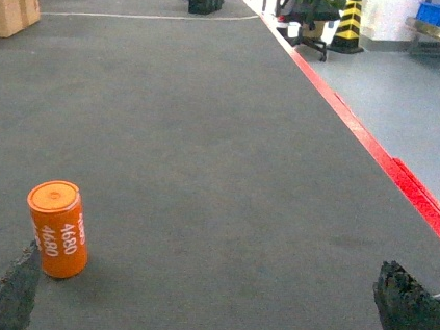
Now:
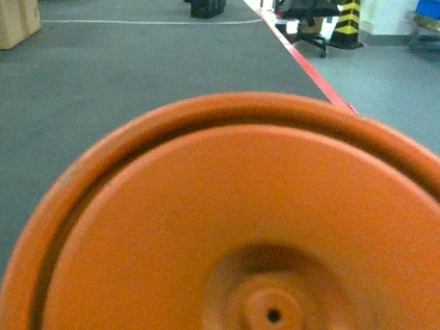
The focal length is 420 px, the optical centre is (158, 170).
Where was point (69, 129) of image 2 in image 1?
[60, 108]
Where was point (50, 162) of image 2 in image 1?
[40, 137]
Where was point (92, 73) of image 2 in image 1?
[87, 60]
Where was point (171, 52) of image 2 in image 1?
[166, 43]
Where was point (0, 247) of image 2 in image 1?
out of view
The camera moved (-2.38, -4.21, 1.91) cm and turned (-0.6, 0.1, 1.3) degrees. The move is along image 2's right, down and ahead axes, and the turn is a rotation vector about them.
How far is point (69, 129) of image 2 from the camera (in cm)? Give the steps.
Same point in image 1: (60, 108)
Lens distortion: small
Without the rotation = (60, 108) rotated by (0.6, -0.1, -1.3) degrees = (58, 106)
Shift in y = 106 - 129 = -23 px
Pixels from centre = 106 - 170 = -64 px
Depth = (focal length * move down - pixels from centre * move ahead) / shift = (420 * (-4.21) - (-64) * 1.91) / (-23) = (-1768.2 - (-122.24)) / (-23) = -1645.96 / (-23) = 71.6 cm
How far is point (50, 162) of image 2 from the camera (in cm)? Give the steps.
Same point in image 1: (40, 137)
Lens distortion: small
Without the rotation = (40, 137) rotated by (0.6, -0.1, -1.3) degrees = (38, 135)
Shift in y = 135 - 162 = -27 px
Pixels from centre = 135 - 170 = -35 px
Depth = (focal length * move down - pixels from centre * move ahead) / shift = (420 * (-4.21) - (-35) * 1.91) / (-27) = (-1768.2 - (-66.85)) / (-27) = -1701.35 / (-27) = 63.0 cm
